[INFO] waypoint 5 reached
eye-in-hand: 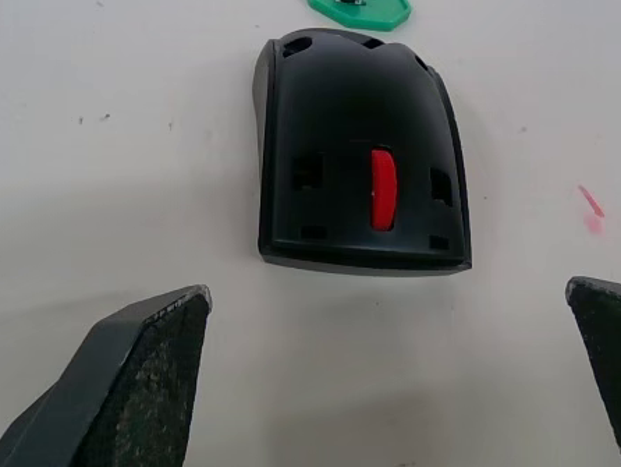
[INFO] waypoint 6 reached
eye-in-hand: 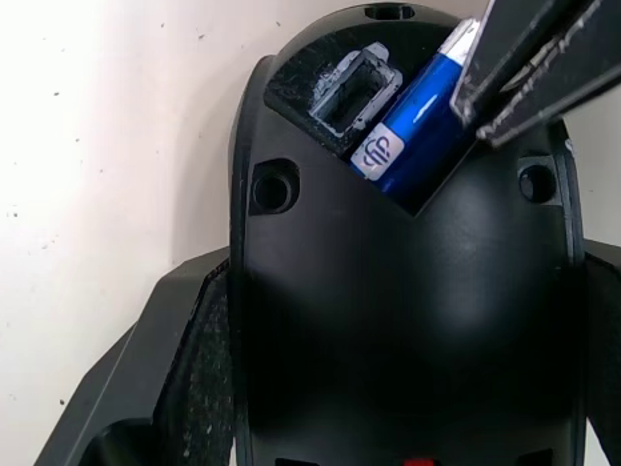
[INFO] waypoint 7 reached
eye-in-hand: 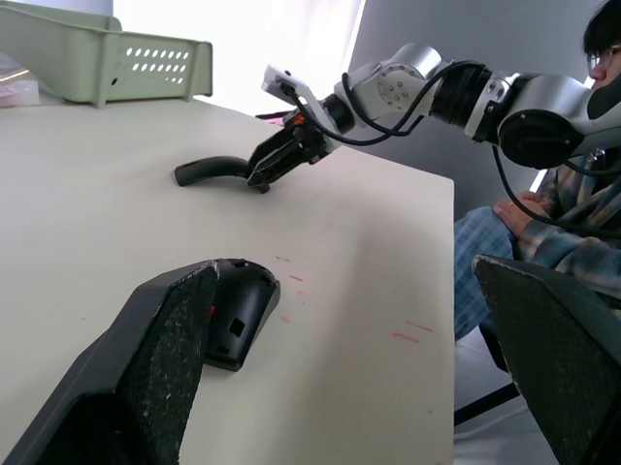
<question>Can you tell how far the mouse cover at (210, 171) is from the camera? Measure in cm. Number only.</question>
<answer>42.9</answer>
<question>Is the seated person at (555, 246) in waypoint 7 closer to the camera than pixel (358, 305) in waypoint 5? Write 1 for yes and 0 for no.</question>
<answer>0</answer>
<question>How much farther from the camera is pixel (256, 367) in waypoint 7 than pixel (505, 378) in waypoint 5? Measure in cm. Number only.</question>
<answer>9.8</answer>
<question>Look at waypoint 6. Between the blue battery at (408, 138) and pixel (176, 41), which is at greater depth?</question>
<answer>pixel (176, 41)</answer>
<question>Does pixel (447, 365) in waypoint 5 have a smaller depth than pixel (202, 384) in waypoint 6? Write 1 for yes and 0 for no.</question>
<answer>0</answer>
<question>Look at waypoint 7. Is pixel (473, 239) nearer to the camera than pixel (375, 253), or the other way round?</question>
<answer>pixel (375, 253)</answer>
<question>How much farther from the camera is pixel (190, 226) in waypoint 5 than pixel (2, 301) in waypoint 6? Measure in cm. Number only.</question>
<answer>3.1</answer>
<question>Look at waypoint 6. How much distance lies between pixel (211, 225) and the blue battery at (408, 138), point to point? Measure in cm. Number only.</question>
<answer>4.3</answer>
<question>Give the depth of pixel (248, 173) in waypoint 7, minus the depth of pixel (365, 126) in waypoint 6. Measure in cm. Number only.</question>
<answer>36.4</answer>
